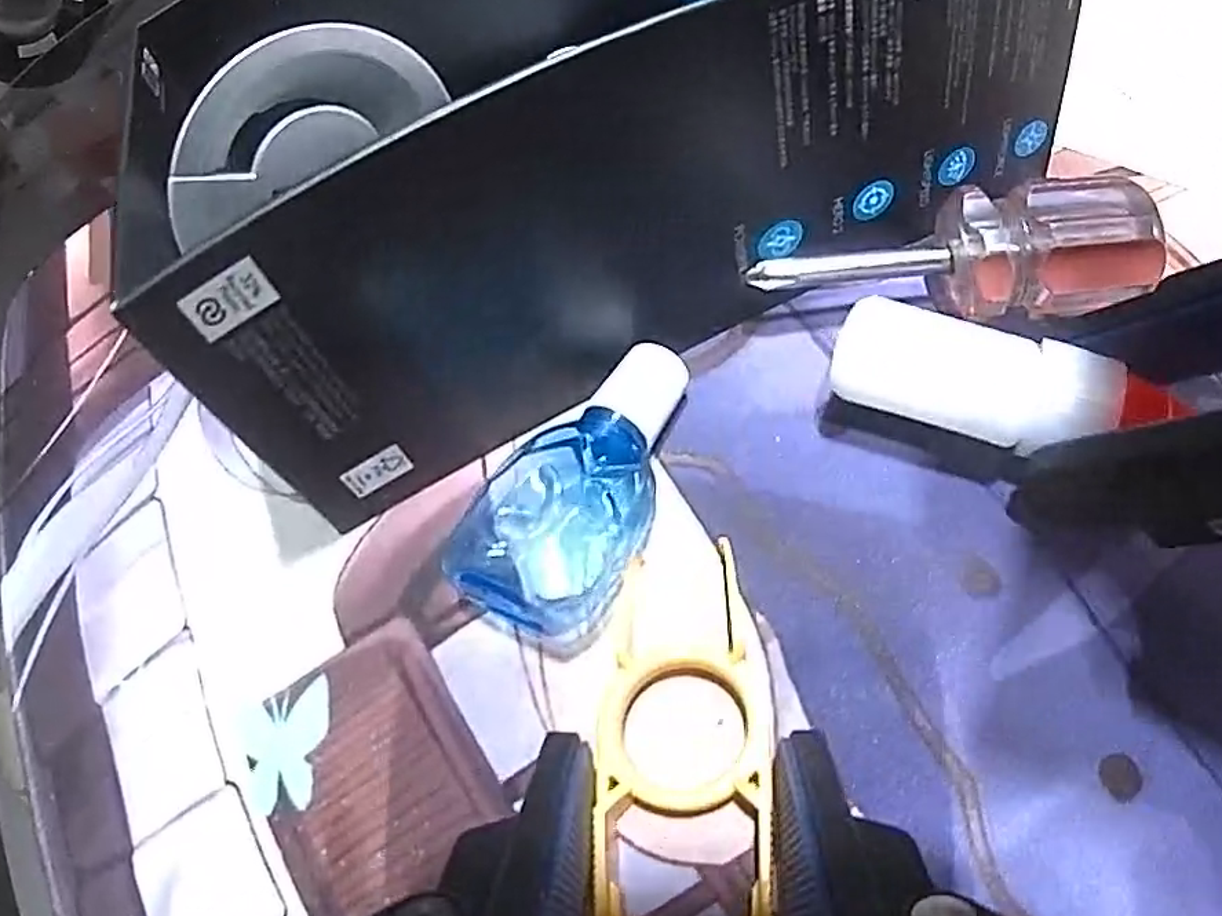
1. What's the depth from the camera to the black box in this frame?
11.7 centimeters
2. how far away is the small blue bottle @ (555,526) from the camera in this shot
13.5 centimeters
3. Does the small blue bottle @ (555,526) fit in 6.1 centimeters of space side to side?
yes
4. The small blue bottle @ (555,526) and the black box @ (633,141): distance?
6.2 centimeters
